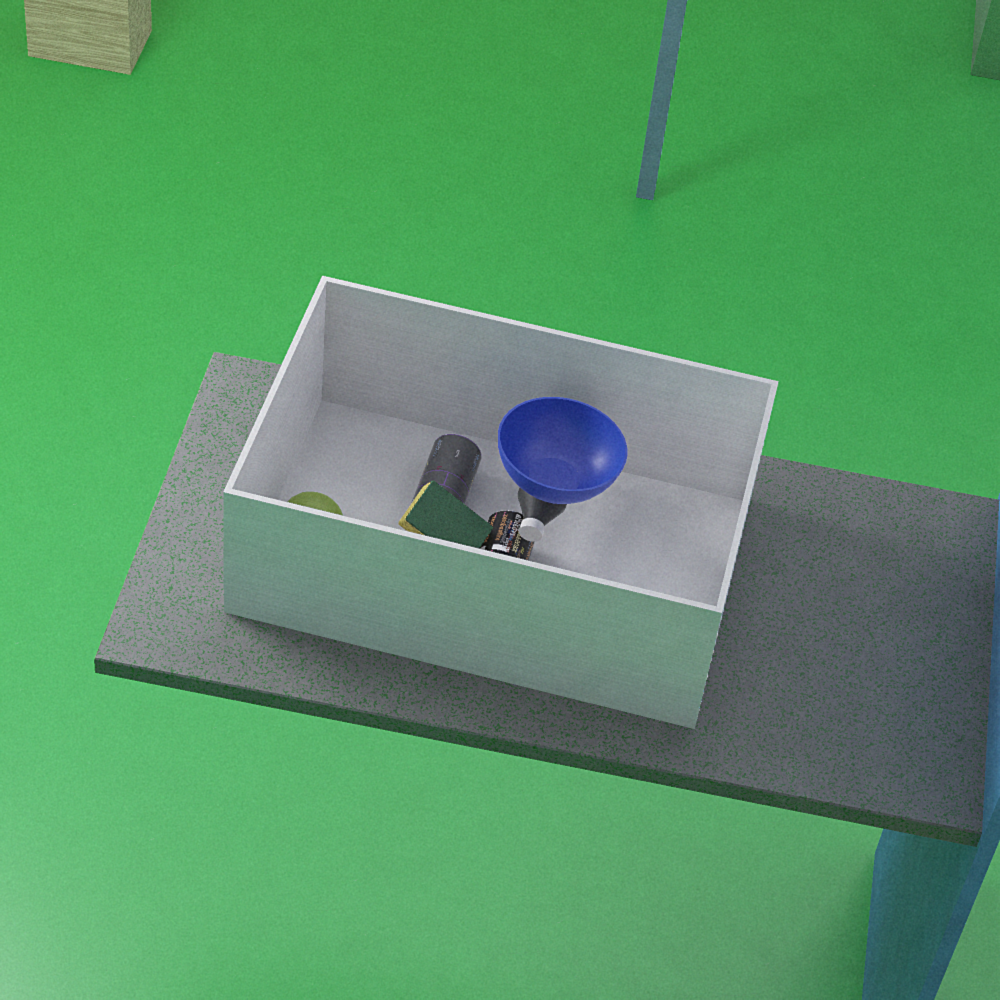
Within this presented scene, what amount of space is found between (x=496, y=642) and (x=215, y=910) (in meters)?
1.01

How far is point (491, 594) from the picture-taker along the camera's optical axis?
2822 mm

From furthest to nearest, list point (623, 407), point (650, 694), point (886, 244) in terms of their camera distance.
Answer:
1. point (886, 244)
2. point (623, 407)
3. point (650, 694)

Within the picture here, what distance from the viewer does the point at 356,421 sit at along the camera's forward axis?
3.21m

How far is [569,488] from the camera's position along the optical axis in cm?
299.4

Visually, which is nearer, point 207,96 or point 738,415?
point 738,415

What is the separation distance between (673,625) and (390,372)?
1.979ft

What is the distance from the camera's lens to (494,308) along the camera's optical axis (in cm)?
464.7

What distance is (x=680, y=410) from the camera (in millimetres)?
3082

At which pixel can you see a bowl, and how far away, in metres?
(561,449), 3.034 metres

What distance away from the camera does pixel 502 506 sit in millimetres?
3126

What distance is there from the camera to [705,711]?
2.93 metres

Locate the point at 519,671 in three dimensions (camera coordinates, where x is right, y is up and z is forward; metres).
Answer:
(0.024, -0.209, 2.910)

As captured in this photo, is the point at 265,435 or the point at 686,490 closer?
the point at 265,435

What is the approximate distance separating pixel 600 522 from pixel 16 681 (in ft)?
4.14

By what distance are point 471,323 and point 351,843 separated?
1.06 m

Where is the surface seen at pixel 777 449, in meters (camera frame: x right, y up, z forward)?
(0.517, 0.094, 4.449)

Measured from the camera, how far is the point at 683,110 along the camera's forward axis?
16.801 ft
